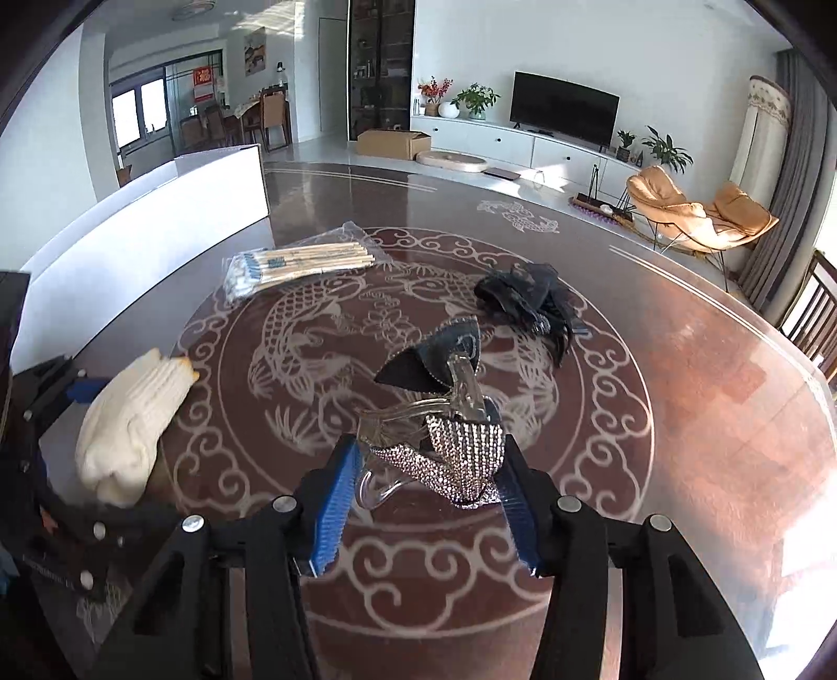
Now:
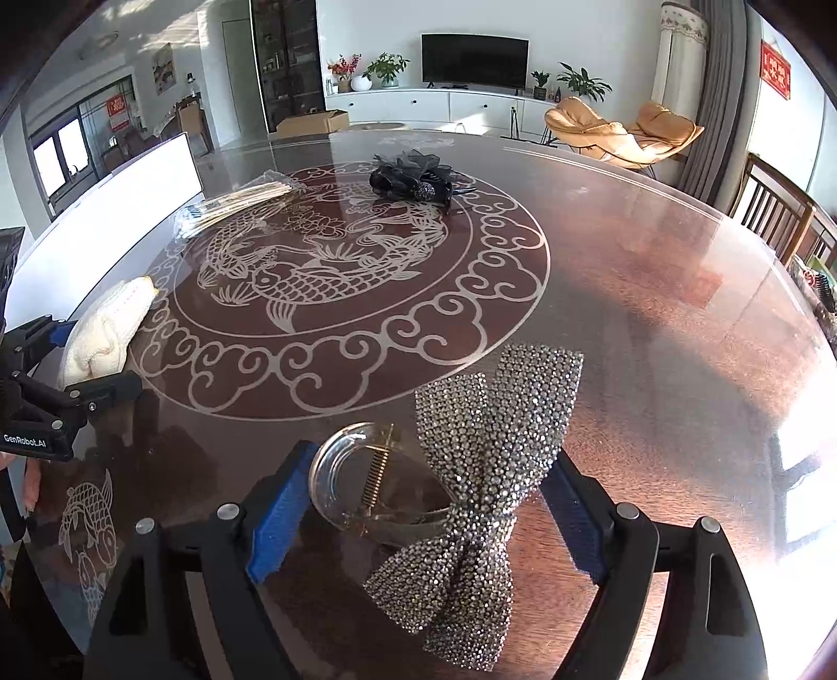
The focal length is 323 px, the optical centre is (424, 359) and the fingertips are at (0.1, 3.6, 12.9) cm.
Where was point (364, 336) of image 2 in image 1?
[454, 550]
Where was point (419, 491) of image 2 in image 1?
out of view
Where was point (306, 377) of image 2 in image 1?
[384, 588]
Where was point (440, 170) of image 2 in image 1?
[557, 294]
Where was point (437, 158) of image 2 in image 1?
[554, 269]
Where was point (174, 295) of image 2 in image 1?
[218, 386]
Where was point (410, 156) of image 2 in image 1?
[526, 266]
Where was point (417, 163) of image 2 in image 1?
[533, 278]
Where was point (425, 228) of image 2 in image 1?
[533, 385]
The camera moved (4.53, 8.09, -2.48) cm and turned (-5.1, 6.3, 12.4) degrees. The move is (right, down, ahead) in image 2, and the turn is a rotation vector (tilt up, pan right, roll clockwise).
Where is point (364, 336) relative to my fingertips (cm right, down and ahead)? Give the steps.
In image 1: (454, 550)
Lens distortion: too large to triangulate
Depth by eye ~ 15.6 cm
Right of the camera = (x - centre x) * depth / focal length = (364 - 424) * 15.6 / 323 = -2.9 cm
Down from the camera = (y - centre y) * depth / focal length = (336 - 359) * 15.6 / 323 = -1.1 cm
From the fingertips = (right, down, depth) - fingertips = (-2.9, -1.1, 15.6) - (0.1, 3.6, 12.9) = (-3.0, -4.7, 2.7) cm
Between the fingers? no
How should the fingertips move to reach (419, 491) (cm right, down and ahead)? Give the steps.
In image 1: out of view, so can't triangulate
Depth by eye ~ 11.1 cm
Right of the camera ~ -0.2 cm
Down from the camera ~ 4.8 cm
From the fingertips = (right, down, depth) - fingertips = (-0.2, 4.8, 11.1) - (0.1, 3.6, 12.9) = (-0.3, 1.2, -1.8) cm
Between the fingers? yes
